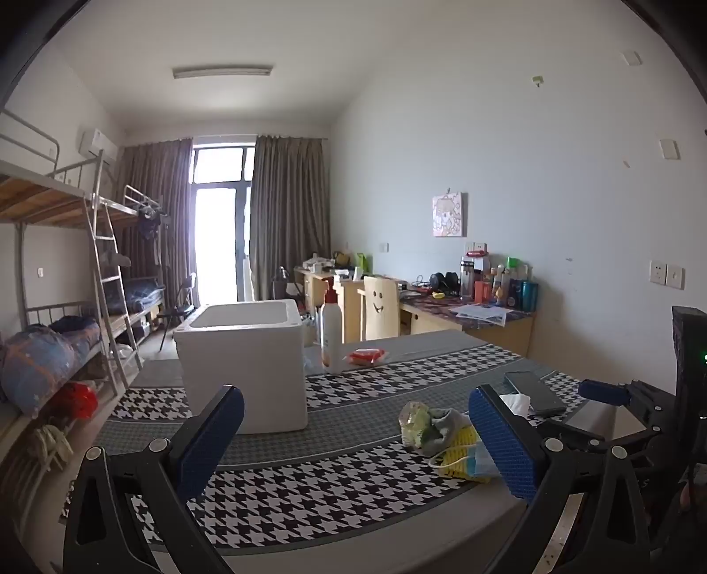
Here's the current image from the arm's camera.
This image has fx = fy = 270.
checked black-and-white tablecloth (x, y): (309, 495)
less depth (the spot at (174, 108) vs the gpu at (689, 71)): Not found.
